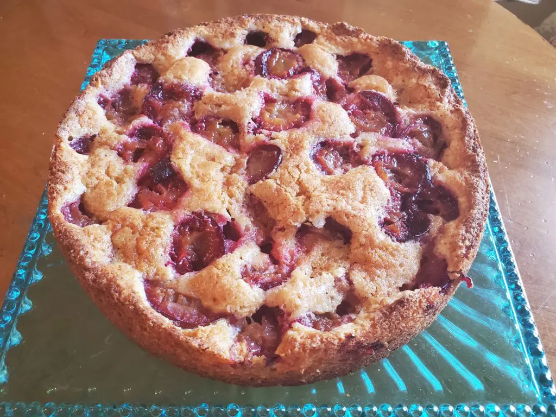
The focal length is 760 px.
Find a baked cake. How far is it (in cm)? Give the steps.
Location: (268, 198)
Edges: (48, 188), (485, 202)
Size in pixels = sqrt((485 - 48)^2 + (202 - 188)^2) = 437 px
Real size: about 23.5 cm
Distance = focal length * real size / size in pixels = 760 * 23.5 / 437 = 40.9 cm
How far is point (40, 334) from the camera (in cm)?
41.3
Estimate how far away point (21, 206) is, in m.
0.48
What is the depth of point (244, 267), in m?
0.39
